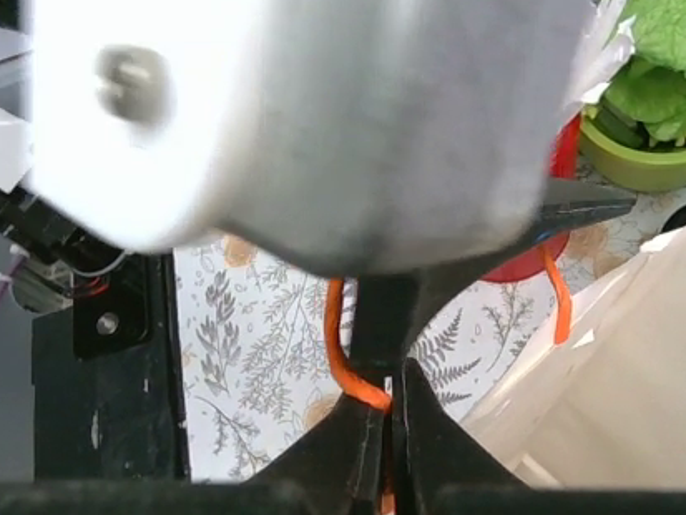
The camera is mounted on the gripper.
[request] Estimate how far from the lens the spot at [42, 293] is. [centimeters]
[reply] Roughly 61.6 cm.
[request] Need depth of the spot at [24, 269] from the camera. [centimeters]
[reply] Close to 63.4 cm.
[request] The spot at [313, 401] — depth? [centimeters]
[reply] 49.5 cm or so.
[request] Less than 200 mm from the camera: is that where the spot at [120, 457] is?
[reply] No
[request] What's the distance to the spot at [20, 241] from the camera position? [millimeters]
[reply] Somewhere near 500 mm.
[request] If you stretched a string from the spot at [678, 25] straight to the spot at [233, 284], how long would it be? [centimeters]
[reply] Roughly 38.1 cm in a straight line.
